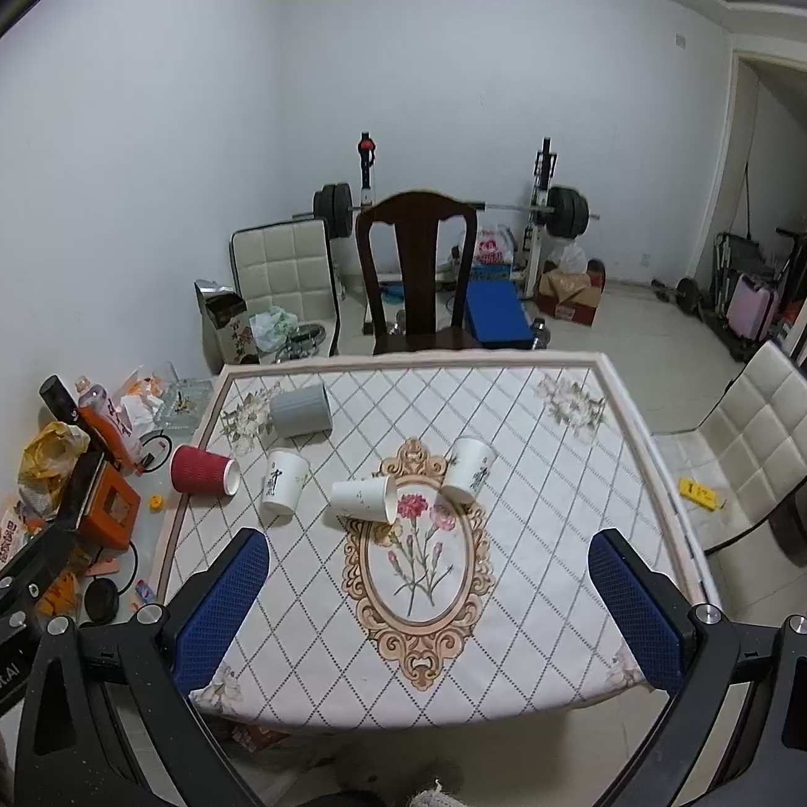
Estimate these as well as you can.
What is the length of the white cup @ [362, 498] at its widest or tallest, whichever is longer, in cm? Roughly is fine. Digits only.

11

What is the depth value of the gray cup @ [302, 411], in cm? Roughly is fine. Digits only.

64

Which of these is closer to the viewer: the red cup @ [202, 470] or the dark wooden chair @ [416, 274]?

red cup

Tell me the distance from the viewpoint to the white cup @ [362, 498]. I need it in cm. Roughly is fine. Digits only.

54

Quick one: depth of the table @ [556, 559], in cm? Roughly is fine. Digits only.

53

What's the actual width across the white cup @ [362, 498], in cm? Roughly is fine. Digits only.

6

